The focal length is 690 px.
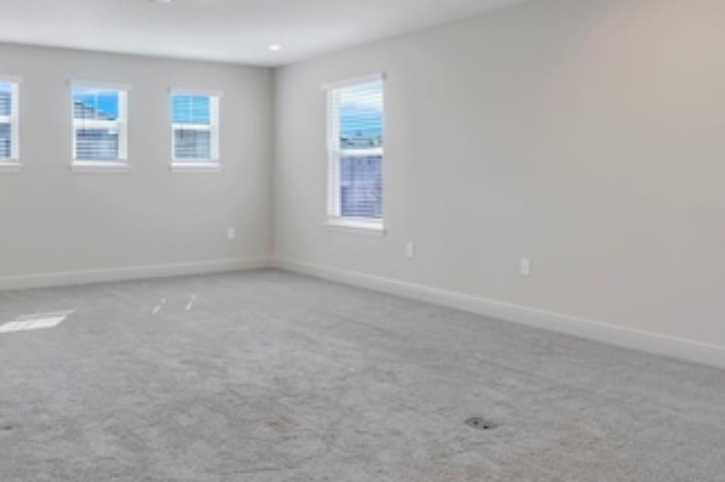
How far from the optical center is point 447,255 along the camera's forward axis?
245 inches

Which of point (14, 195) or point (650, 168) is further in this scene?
point (14, 195)

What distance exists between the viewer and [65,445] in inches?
113

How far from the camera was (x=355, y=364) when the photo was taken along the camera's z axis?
4.29 m

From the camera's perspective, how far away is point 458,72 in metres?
5.99

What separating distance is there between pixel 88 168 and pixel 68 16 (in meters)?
1.97

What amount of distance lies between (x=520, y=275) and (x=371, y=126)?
2.25 m

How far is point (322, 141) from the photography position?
7466 millimetres

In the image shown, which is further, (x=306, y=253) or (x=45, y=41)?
(x=306, y=253)

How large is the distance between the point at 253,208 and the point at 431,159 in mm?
2688

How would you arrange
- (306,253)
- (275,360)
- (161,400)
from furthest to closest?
(306,253)
(275,360)
(161,400)

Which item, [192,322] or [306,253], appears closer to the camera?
[192,322]

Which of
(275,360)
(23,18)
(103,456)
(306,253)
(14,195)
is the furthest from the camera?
(306,253)

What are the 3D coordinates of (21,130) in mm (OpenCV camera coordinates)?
(-3387, -1087, 6350)

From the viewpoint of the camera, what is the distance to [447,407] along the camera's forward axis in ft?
11.8

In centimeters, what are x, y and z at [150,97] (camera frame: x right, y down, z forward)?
(-233, -157, 719)

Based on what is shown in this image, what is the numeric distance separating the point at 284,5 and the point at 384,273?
282 centimetres

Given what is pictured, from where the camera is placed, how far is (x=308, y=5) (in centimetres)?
521

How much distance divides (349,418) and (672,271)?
2.53m

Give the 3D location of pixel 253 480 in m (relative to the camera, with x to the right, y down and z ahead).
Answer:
(-0.43, 0.90, 2.66)

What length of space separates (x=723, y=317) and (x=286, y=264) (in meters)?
4.73

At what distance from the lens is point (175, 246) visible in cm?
756

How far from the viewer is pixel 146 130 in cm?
720
